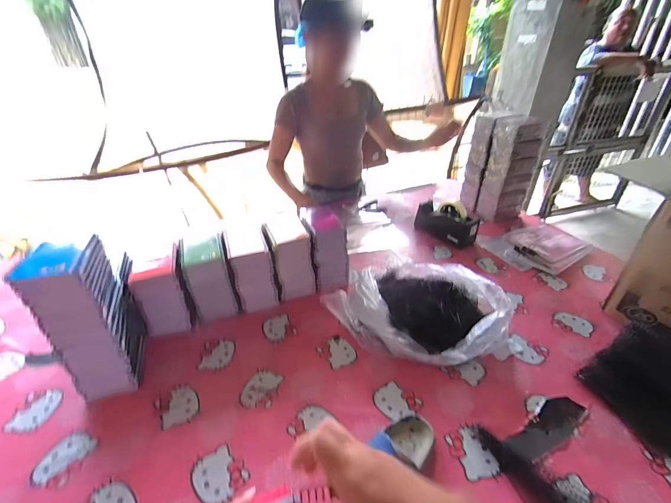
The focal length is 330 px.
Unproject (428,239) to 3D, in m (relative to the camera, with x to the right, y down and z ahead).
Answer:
(0.313, -0.041, 1.108)

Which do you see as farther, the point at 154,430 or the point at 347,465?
the point at 154,430

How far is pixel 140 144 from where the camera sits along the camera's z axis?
1555 mm

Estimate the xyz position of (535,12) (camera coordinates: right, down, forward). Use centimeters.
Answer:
(109.5, -131.2, 180.3)

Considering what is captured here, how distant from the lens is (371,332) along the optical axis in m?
0.701

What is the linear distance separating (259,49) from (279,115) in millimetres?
609

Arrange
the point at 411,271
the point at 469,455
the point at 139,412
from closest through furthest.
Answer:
the point at 469,455
the point at 139,412
the point at 411,271

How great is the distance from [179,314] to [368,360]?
446 mm

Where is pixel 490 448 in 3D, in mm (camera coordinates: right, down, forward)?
(252, 320, 535)

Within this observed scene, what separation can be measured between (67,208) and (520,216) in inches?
76.96

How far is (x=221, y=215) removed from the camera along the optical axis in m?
1.756

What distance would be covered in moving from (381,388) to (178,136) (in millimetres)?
1527

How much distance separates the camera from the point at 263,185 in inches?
67.99

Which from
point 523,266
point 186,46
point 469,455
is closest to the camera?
point 469,455

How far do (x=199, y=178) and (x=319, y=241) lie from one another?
44.71 inches

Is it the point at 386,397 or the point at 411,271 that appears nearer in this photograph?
the point at 386,397

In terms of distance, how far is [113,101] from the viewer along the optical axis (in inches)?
57.59

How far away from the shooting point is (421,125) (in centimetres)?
209.3

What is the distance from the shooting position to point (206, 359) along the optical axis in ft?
2.268

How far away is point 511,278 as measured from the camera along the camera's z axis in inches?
36.80

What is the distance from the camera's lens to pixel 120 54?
55.66 inches

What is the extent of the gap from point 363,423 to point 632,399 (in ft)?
1.628

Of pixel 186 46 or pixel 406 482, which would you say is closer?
pixel 406 482
